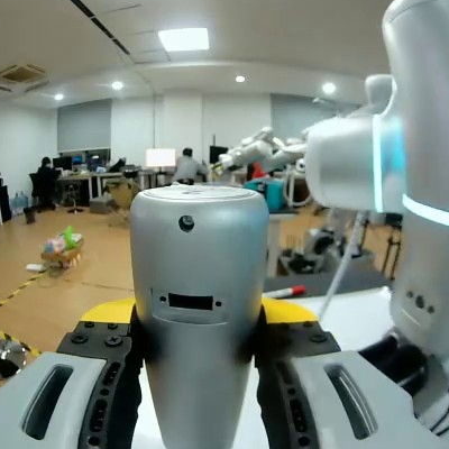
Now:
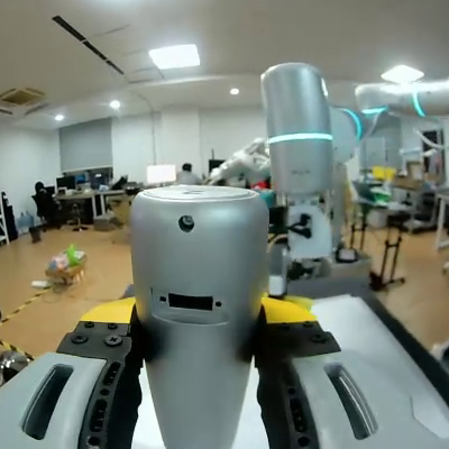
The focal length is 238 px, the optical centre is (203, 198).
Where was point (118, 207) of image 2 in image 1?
[116, 189]
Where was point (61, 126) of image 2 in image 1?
[60, 105]
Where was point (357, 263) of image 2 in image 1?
[361, 258]
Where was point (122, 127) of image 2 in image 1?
[123, 109]
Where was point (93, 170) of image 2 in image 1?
[91, 151]
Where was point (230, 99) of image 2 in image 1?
[235, 86]
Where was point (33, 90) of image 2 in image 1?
[34, 67]
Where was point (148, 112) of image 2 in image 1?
[150, 95]
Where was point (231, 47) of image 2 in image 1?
[243, 34]
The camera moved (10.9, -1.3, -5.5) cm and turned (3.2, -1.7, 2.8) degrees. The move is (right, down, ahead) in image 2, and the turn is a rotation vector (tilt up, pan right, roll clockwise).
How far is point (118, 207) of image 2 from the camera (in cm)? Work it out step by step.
Match in image 1: (116, 189)
Lens distortion: small
Corrected for the turn = (116, 189) rotated by (-3.2, 1.7, -2.8) degrees = (124, 206)
Disparity in x = 124 − 118 = 6 px, too small to triangulate
Depth ≈ 351.7 cm
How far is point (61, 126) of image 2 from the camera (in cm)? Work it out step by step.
Match in image 1: (60, 105)
Lens distortion: too large to triangulate
Depth ≈ 489.2 cm
